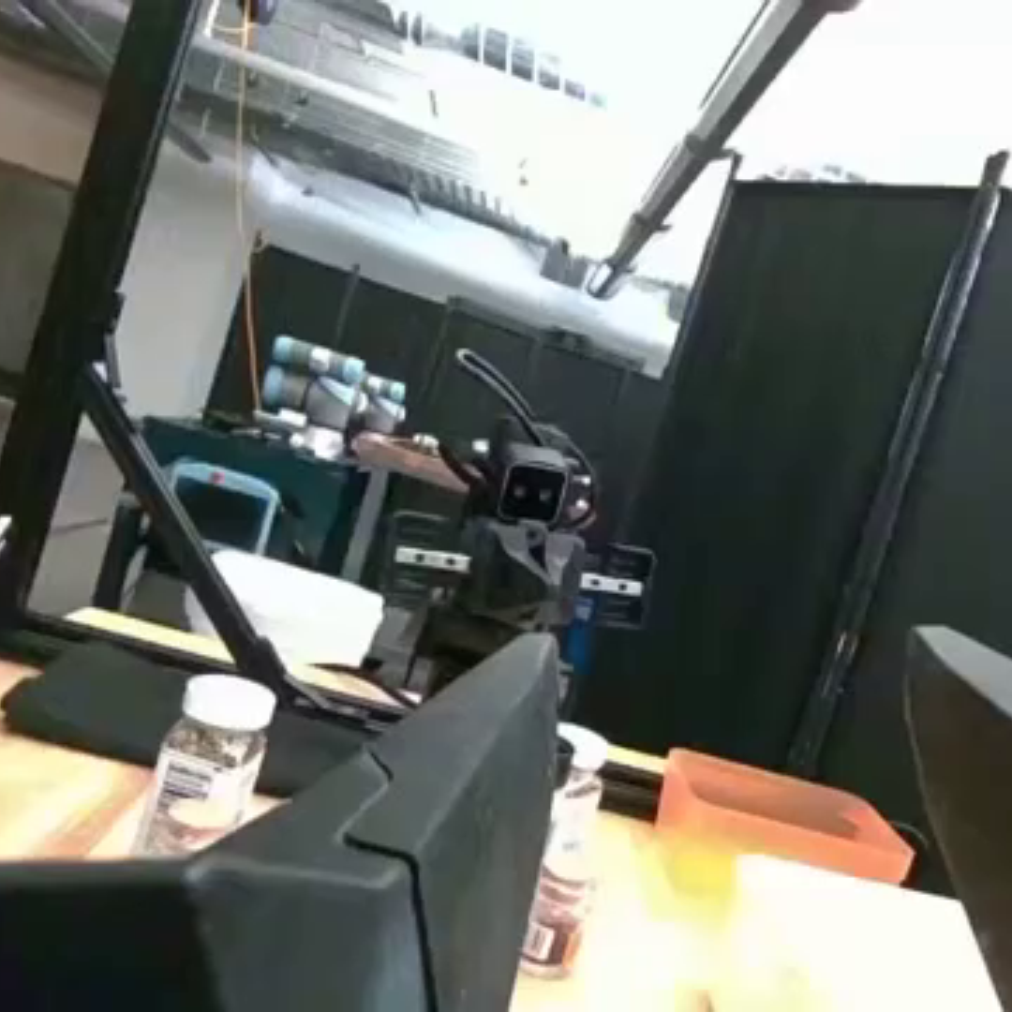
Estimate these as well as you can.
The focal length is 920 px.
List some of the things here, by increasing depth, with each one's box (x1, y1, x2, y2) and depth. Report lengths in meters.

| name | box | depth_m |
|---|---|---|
| clear bottle with white cap | [135, 675, 275, 855] | 0.457 |
| orange plastic bin | [655, 751, 914, 891] | 0.662 |
| black partition panel | [579, 183, 970, 765] | 1.595 |

